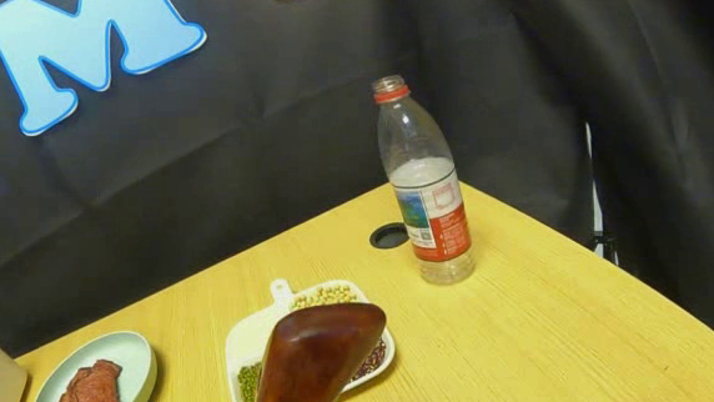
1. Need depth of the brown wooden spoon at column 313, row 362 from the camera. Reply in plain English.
It's roughly 8.5 cm from the lens.
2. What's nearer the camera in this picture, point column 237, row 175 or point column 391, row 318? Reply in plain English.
Closer: point column 391, row 318
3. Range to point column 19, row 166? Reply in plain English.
Somewhere near 50.6 cm.
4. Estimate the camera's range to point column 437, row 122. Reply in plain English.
It's roughly 70.5 cm from the lens.
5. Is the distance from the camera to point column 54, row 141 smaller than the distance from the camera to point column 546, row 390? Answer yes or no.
no
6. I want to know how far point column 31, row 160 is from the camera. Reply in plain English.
Roughly 51.3 cm from the viewpoint.
